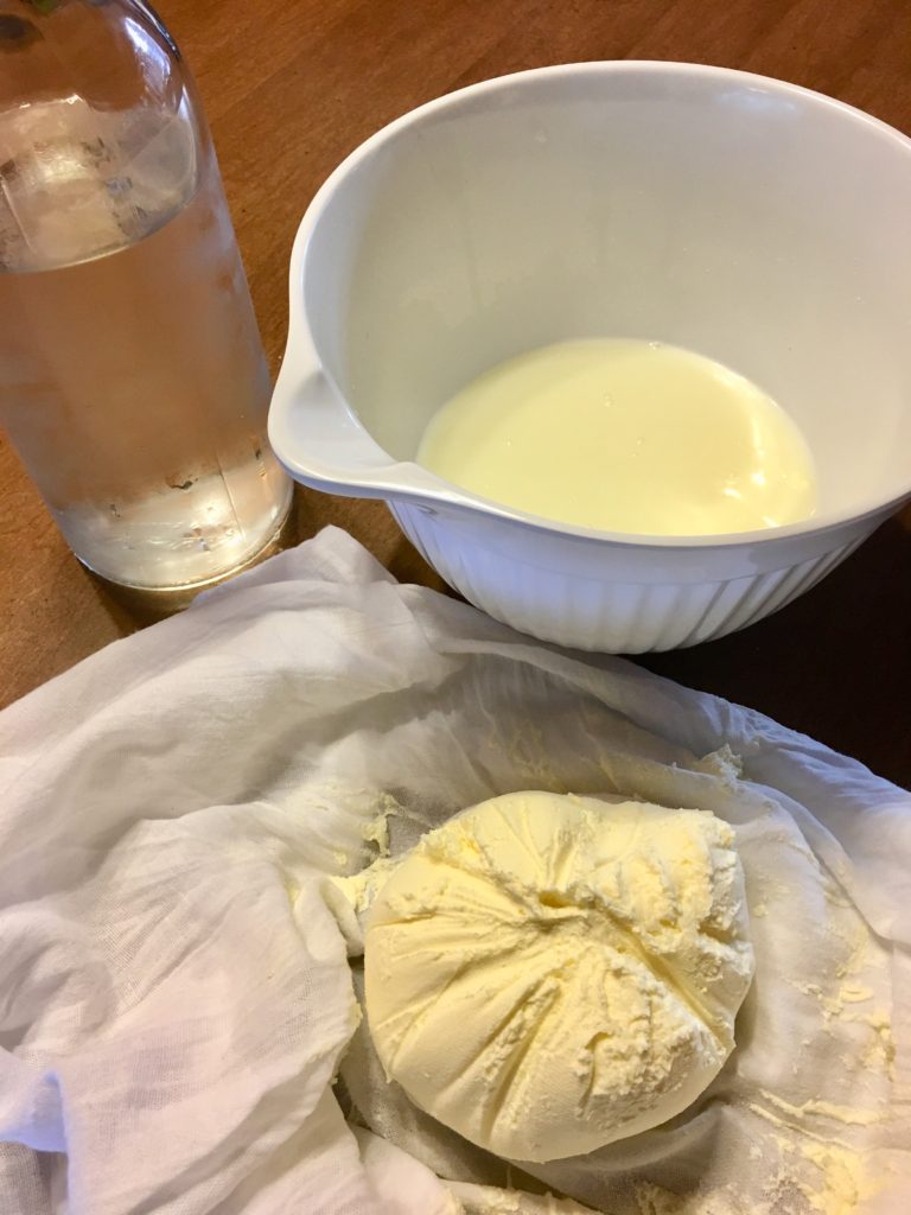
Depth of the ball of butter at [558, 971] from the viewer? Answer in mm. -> 335 millimeters.
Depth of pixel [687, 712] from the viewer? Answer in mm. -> 378 millimeters.
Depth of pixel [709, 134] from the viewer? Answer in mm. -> 407 millimeters.
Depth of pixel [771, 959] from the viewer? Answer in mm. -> 356 millimeters.
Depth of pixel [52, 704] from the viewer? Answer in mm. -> 380 millimeters.
